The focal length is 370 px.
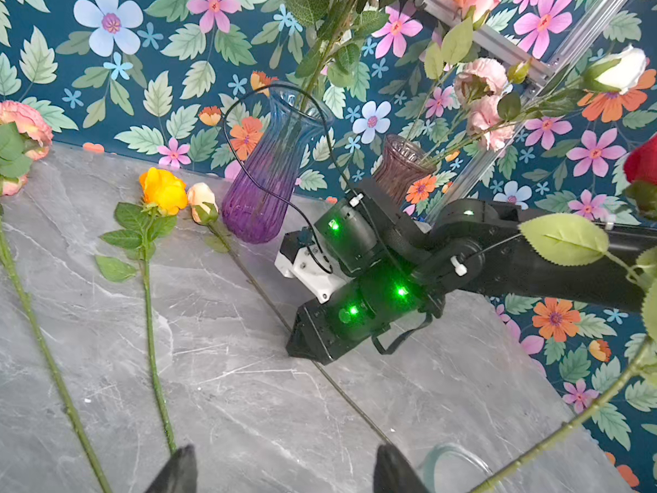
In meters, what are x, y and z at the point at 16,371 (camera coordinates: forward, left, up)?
(0.304, 0.287, -0.108)

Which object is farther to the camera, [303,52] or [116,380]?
[303,52]

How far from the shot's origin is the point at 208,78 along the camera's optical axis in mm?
606

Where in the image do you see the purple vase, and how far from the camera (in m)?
(267,175), 0.546 m

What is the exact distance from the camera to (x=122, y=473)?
0.972 ft

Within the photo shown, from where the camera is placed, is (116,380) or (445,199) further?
(445,199)

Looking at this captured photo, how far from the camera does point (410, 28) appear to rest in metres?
0.70

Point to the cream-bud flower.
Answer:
(202, 196)

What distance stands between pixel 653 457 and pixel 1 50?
46.94 inches

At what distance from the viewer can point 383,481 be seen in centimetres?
9.1

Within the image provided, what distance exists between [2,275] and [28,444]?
180 mm

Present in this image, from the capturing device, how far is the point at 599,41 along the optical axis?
32.83 inches

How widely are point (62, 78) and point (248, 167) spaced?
30.3cm

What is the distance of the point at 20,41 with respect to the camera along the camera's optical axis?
1.536 feet

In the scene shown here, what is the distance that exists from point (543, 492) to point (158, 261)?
0.62 m

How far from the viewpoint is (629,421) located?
725 millimetres

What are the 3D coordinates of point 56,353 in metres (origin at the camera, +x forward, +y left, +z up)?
(0.333, 0.270, -0.099)

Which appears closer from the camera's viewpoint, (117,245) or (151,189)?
(117,245)

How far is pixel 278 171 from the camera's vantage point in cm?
54.3
